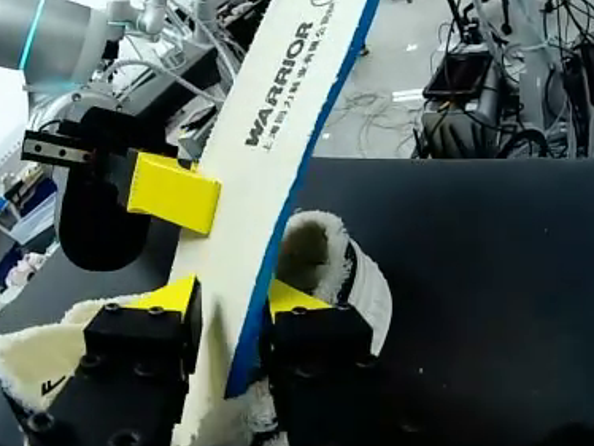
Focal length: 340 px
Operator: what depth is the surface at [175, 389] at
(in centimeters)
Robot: around 7.1cm
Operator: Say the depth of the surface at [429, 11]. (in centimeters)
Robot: around 216.8cm
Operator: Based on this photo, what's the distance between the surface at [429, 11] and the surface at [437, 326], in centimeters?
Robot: around 282.7cm
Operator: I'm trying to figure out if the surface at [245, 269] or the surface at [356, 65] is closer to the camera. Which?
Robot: the surface at [245, 269]
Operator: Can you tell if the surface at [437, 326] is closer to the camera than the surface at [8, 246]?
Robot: yes
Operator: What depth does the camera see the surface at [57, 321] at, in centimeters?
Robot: around 32.7cm
